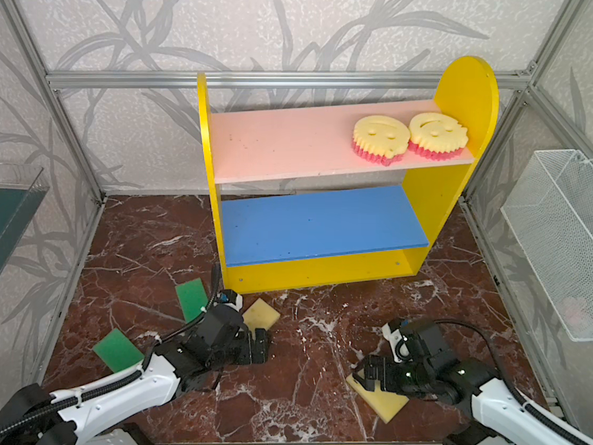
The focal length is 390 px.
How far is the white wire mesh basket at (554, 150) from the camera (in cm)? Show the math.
Endpoints: (532, 152), (577, 149)
True span: about 9.6 cm
Apparent span = sqrt((577 - 532)^2 + (152 - 149)^2) = 45 px
Depth = focal length * true span / apparent span = 390 * 9.6 / 45 = 83.2 cm
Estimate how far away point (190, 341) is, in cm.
67.0
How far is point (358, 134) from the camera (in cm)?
72.3
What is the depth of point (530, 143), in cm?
101.0
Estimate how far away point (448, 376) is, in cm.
61.3
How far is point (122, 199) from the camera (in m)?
1.23
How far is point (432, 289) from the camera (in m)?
1.02
